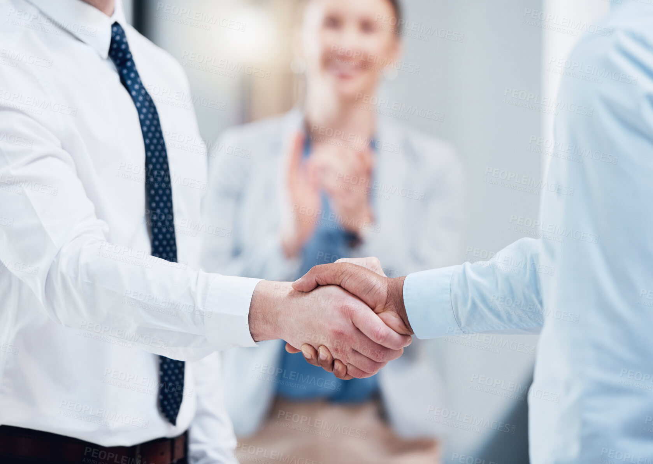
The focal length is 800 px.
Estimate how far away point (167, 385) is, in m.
0.89
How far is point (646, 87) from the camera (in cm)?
66.1
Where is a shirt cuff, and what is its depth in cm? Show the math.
Position in the image: (230, 311)
Opposite edges: (227, 349), (232, 276)
Size in the image = √((232 - 227)² + (349 - 276)²) = 73 px
Actual size ≈ 7.6 cm
Distance from the camera = focal length × actual size / size in the image = 800 × 7.6 / 73 = 83.3 cm
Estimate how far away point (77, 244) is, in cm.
80.6
